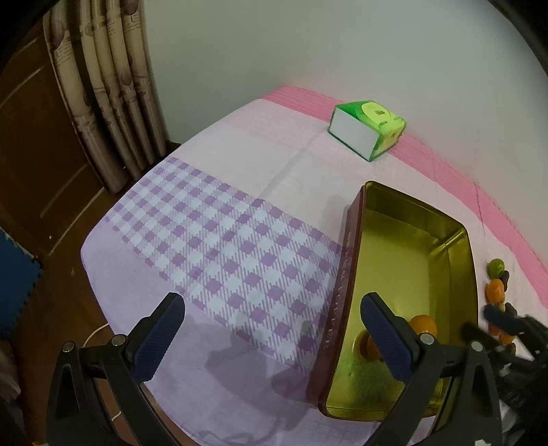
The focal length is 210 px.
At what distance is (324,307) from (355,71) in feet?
1.65

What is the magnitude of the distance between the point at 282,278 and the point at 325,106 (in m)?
0.41

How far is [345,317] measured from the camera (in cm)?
14.2

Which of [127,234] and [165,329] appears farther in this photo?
[127,234]

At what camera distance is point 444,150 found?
1.193 ft

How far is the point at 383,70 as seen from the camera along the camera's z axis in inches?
12.64

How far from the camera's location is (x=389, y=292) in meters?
0.20

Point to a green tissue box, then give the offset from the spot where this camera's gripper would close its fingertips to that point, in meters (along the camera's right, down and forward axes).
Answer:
(366,129), offset (0.148, -0.198, 0.149)

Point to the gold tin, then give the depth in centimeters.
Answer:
[445,240], 23.3 centimeters

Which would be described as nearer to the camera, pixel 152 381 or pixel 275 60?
pixel 152 381

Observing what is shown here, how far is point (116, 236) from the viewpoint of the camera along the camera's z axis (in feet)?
0.69

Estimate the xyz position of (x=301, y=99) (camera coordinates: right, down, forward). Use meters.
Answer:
(0.067, -0.310, 0.416)

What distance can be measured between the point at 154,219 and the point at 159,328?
185 mm

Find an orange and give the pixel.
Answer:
[424,324]

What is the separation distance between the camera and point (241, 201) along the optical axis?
0.808 feet

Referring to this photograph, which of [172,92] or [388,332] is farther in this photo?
[172,92]

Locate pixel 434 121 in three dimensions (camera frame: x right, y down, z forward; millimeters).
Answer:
(378, -261, 334)

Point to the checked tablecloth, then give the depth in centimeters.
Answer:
[219,254], 21.0 centimeters

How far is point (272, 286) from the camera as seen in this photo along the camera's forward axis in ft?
0.64

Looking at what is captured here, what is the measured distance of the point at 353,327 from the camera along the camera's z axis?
7.10 inches

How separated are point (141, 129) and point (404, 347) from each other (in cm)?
110.4
